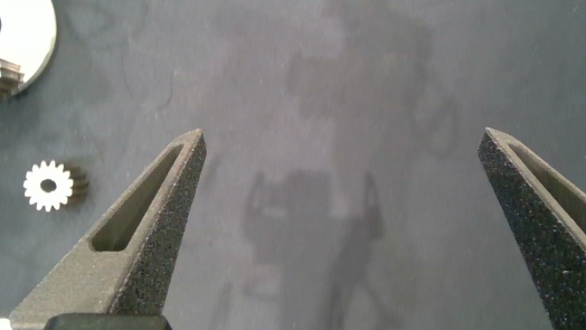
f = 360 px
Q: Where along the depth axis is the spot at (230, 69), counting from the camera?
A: 34.4 cm
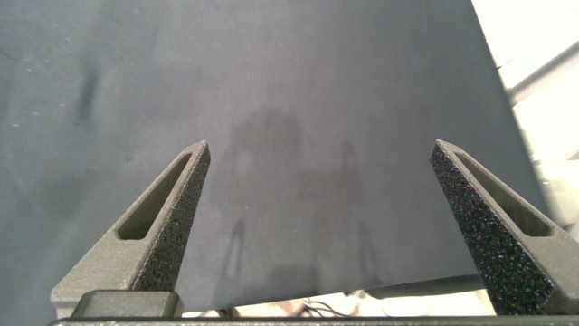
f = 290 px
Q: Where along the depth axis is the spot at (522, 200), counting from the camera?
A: 9.1 cm
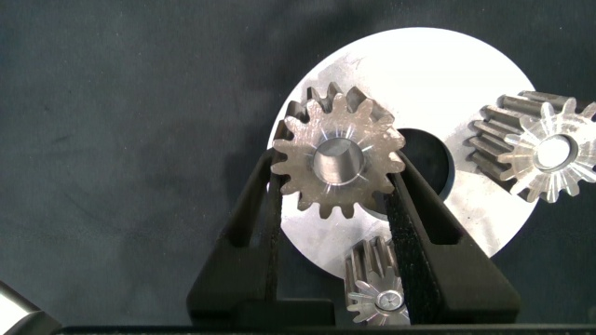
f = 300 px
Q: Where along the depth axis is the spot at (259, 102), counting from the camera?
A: 15.0 cm
